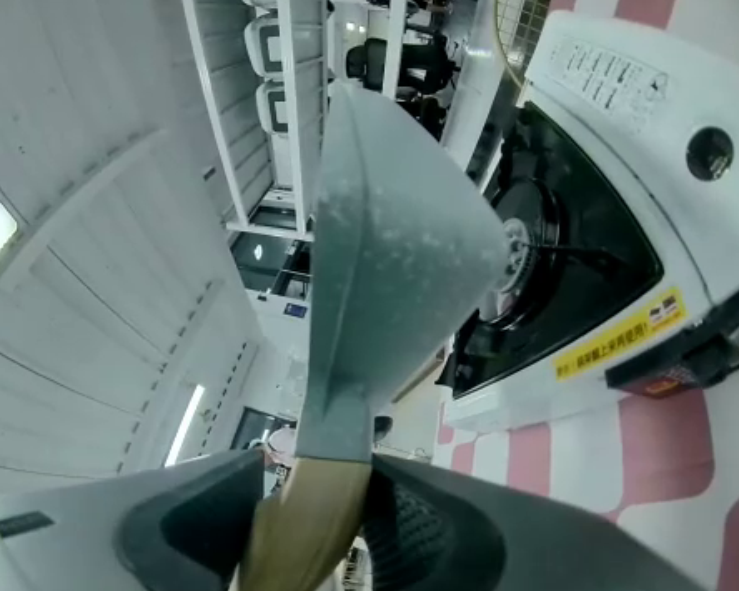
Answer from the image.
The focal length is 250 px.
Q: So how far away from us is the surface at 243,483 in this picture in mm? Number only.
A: 60
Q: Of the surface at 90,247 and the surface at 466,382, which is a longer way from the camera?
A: surface at 90,247
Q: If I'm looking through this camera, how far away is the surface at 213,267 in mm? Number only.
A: 2774
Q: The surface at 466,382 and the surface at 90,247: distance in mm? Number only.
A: 2233
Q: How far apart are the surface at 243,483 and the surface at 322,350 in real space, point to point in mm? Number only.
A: 52
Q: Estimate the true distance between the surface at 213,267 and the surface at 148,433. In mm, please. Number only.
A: 2090
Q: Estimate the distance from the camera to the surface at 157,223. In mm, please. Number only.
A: 1754
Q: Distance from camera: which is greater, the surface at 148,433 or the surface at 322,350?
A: surface at 148,433
